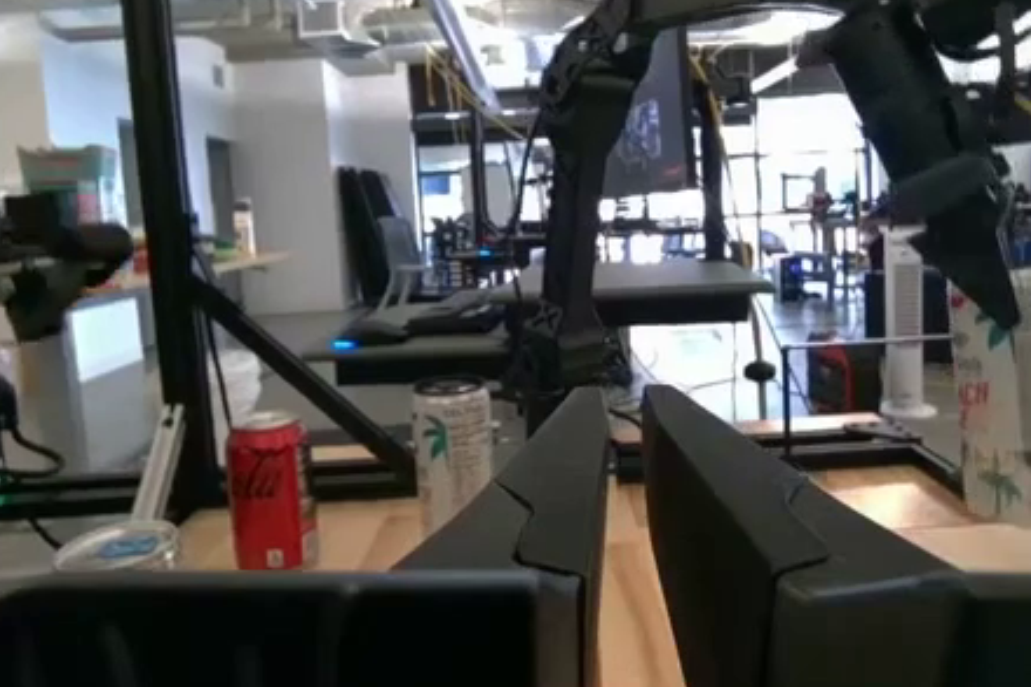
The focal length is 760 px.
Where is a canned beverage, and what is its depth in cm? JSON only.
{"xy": [270, 493], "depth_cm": 58.4}
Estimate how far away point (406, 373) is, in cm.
123.9
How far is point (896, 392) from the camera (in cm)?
422.2
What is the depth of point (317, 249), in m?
5.26
